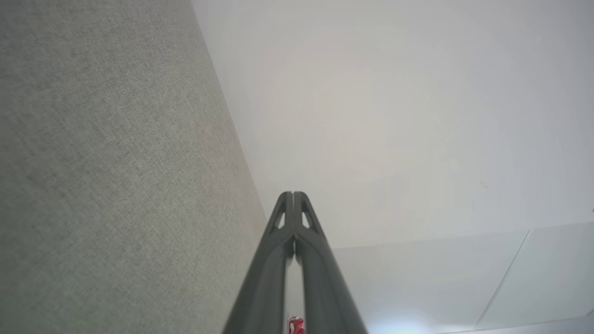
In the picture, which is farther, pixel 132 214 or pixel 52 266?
pixel 132 214

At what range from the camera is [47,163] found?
4.63 inches

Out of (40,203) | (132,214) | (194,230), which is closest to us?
(40,203)

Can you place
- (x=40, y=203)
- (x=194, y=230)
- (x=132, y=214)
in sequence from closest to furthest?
1. (x=40, y=203)
2. (x=132, y=214)
3. (x=194, y=230)

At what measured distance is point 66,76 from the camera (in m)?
0.132

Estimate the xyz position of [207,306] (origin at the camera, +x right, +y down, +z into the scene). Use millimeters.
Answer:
(-90, 148, 227)

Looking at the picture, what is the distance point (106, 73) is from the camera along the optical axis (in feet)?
0.520

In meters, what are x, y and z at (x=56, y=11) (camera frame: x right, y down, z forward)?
(-0.148, -0.093, 0.130)

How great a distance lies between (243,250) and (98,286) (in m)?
0.204

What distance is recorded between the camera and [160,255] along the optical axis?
18.2 centimetres

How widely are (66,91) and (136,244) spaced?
0.110 metres

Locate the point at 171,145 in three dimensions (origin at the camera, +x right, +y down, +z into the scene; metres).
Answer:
(-0.117, -0.014, 0.212)

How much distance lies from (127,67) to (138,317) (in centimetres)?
19.0

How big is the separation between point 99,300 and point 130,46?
189 millimetres

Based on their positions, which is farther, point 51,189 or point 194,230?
point 194,230

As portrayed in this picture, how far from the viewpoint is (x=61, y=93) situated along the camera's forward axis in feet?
0.418

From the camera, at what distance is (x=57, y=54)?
0.128m

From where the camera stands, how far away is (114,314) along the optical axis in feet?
0.466

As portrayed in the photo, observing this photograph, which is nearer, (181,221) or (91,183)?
(91,183)

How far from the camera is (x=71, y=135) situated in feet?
0.429

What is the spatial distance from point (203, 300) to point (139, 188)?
0.427 ft

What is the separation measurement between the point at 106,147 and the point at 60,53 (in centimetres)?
6.2

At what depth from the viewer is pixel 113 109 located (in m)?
0.161
